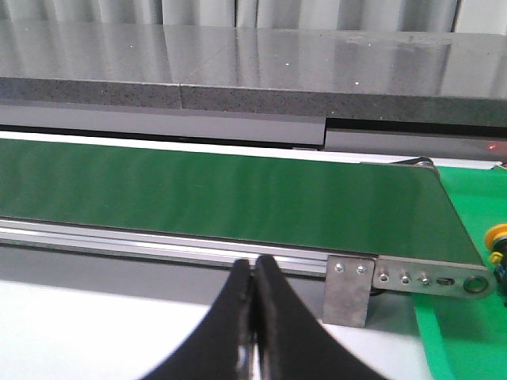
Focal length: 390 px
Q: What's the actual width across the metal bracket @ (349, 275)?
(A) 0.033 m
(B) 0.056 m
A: A
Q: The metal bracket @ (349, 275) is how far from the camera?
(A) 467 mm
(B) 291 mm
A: B
